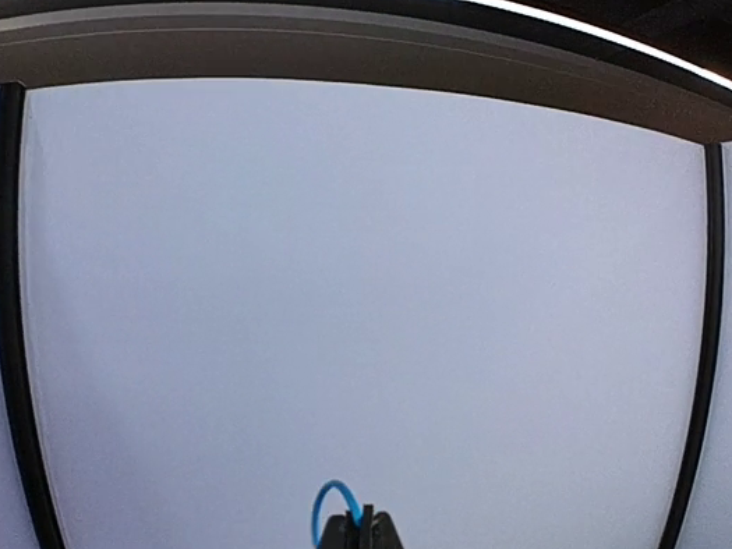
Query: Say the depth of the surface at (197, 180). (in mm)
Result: That's 561 mm.
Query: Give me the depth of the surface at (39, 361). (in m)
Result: Around 0.517 m.
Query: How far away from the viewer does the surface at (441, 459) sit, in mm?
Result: Roughly 677 mm from the viewpoint.
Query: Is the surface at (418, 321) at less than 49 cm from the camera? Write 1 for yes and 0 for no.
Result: 0
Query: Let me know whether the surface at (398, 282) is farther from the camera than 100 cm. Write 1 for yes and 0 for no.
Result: 0
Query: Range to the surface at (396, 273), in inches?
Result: Somewhere near 25.1 in.
